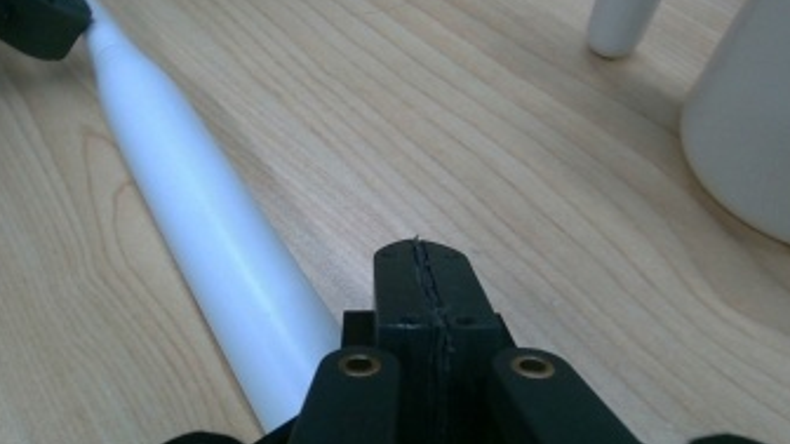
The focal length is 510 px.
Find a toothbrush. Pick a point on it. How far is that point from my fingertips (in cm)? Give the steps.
Where the fingertips would meet: pixel (413, 280), depth ≈ 11.2 cm
Toothbrush: pixel (269, 315), depth ≈ 9.4 cm
Forward = object depth − fingertip depth = 9.4 − 11.2 = -1.8 cm
Right of the fingertips ≈ -2.8 cm
Down from the fingertips ≈ 0.5 cm
Straight-line distance = √(forward² + right² + down²) = √((-1.8)² + (-2.8)² + 0.5²) = 3.4 cm
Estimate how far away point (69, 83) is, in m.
0.182
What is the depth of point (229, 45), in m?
0.186
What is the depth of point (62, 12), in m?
0.160
